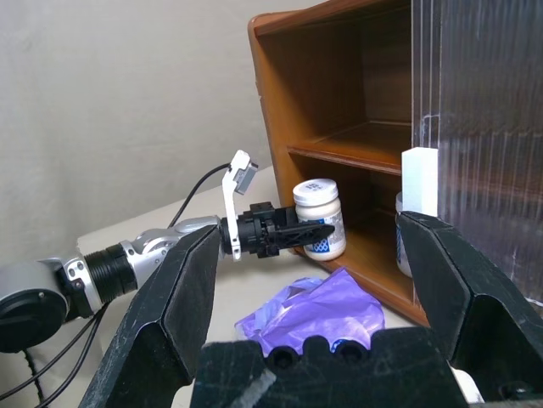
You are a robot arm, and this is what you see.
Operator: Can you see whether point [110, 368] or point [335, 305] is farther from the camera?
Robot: point [335, 305]
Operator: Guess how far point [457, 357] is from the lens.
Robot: 7.3 centimeters
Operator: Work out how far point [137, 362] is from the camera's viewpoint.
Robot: 6.3 centimeters
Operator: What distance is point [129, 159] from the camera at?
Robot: 90.1 centimeters
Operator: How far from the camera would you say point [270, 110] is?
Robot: 44.0 centimeters
